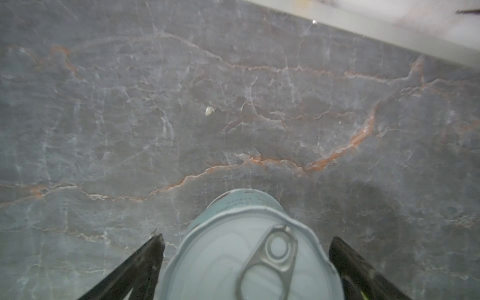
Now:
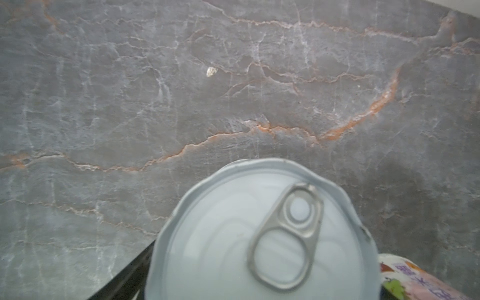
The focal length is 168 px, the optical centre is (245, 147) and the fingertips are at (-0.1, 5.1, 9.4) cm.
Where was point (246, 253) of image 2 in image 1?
[235, 284]
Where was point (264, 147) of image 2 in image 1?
[256, 178]
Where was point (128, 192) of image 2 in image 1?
[134, 219]
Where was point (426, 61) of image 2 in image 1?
[399, 100]
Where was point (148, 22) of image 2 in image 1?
[155, 68]
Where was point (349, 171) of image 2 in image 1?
[333, 199]
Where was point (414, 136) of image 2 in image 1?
[391, 167]
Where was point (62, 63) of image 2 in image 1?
[79, 105]
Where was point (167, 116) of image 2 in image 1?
[170, 150]
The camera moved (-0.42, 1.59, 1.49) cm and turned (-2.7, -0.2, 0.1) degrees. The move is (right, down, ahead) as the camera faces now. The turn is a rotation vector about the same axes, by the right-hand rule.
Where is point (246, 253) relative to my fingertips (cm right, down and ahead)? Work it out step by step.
Same point in image 1: (235, 284)
Lens distortion: small, but non-square pixels can throw off triangulation
Estimated depth ≈ 5.4 cm
Right of the camera ≈ 0.0 cm
Down from the camera ≈ 3.2 cm
Offset = (right, down, depth) - fingertips = (0.0, 3.2, 5.4) - (-0.1, 5.1, 9.4) = (0.1, -1.9, -4.0) cm
Would closing now pinch that exact spot? no
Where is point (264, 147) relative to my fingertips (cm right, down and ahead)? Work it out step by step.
Same point in image 1: (256, 178)
Lens distortion: small, but non-square pixels can throw off triangulation
Estimated depth ≈ 11.7 cm
Right of the camera = (x - centre x) × depth / focal length = (264 - 245) × 11.7 / 168 = 1.3 cm
Down from the camera = (y - centre y) × depth / focal length = (147 - 147) × 11.7 / 168 = 0.0 cm
Offset = (right, down, depth) - fingertips = (1.3, 0.0, 11.7) - (-0.1, 5.1, 9.4) = (1.4, -5.1, 2.3) cm
Would closing now pinch that exact spot? no
